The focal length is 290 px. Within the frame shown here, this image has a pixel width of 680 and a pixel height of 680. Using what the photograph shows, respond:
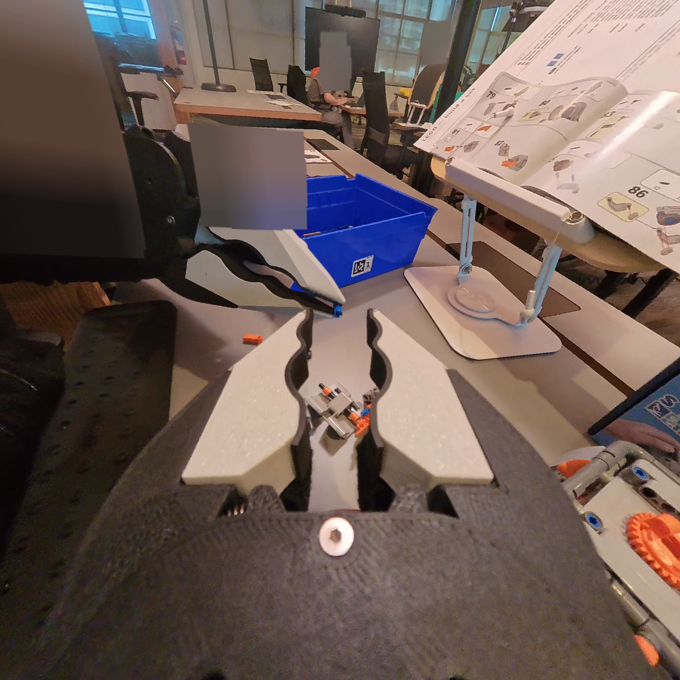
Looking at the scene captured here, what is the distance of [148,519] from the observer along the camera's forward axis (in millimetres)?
55

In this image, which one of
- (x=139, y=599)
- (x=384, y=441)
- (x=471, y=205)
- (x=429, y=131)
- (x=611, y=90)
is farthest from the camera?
(x=429, y=131)

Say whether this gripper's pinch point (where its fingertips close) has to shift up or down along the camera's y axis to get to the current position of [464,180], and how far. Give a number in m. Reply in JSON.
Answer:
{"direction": "up", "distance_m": 0.188}

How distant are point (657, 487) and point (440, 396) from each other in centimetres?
15.8

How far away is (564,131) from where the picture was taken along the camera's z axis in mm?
299

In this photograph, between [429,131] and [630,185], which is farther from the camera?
[429,131]

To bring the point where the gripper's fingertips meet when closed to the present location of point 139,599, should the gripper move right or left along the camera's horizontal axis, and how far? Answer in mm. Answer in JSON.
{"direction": "left", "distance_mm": 30}

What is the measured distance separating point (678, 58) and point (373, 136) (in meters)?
2.71

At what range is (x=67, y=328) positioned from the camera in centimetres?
62.3

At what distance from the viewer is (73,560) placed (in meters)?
0.18

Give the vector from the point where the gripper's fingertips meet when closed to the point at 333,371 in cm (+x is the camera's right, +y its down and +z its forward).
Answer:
(-0.9, 5.2, 18.0)

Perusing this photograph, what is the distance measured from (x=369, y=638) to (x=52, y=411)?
1.071 ft

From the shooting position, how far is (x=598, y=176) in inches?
10.04

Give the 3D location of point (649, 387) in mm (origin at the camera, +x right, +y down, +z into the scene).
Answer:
(262, 40, 242)

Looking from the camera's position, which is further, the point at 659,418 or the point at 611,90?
the point at 611,90

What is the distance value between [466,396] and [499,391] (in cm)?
29.2

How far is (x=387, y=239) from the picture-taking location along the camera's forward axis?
0.44 meters

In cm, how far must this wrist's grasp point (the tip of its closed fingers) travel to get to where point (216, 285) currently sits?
8.8

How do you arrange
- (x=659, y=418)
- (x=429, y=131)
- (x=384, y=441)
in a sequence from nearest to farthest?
1. (x=384, y=441)
2. (x=659, y=418)
3. (x=429, y=131)

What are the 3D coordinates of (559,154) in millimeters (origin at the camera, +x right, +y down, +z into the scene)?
(225, -190, 292)

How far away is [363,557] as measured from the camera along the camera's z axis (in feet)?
0.15

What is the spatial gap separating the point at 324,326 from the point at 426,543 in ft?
1.14

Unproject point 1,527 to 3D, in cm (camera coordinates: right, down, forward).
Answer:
(-22.1, 12.2, 18.6)

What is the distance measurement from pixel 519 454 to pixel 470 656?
1.64 inches

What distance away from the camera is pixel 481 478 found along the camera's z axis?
0.206ft

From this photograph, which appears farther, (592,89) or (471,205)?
(471,205)

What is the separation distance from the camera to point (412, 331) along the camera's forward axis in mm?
398
